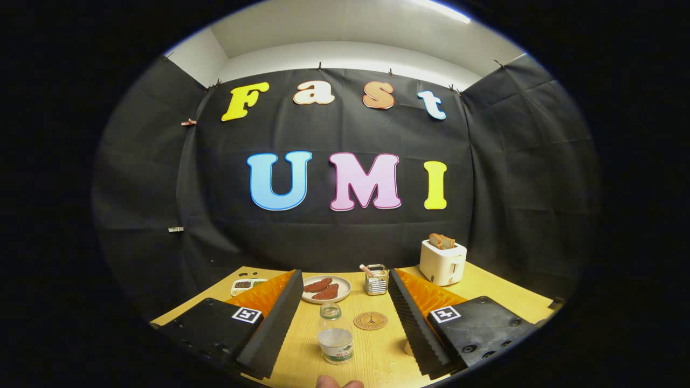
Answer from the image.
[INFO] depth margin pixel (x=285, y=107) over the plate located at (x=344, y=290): 21.0 centimetres
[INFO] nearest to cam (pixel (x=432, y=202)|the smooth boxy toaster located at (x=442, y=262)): the smooth boxy toaster located at (x=442, y=262)
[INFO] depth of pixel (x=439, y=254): 52.8 centimetres
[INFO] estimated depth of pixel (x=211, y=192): 68.7 centimetres
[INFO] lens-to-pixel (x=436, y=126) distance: 90.6 centimetres
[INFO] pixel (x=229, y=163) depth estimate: 69.9 centimetres
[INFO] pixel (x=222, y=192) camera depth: 69.7 centimetres
